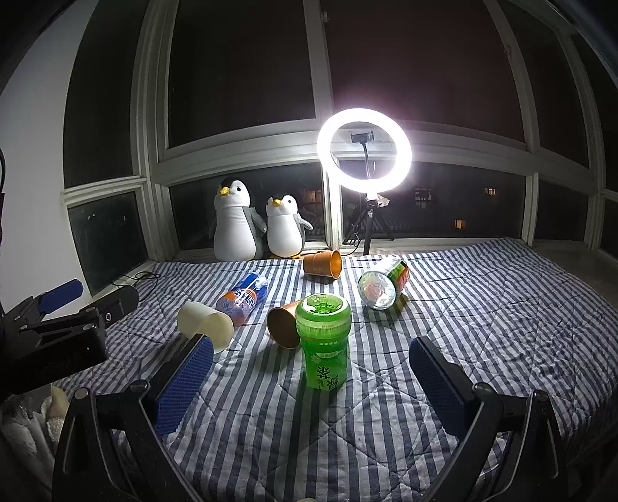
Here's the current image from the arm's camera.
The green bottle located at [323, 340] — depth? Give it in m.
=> 0.254 m.
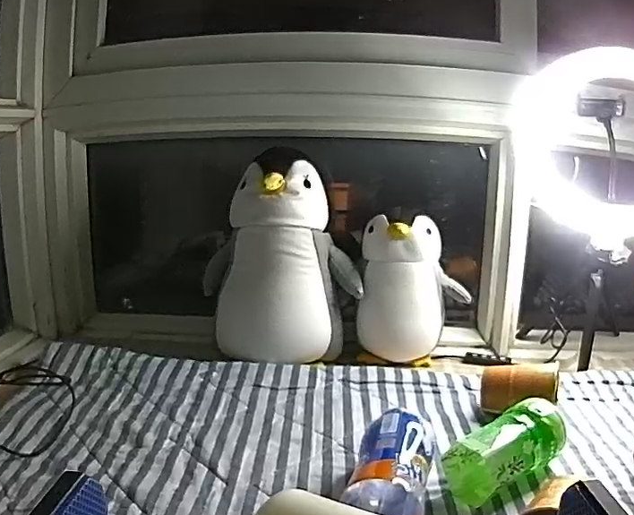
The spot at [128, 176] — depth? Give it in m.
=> 0.849 m.
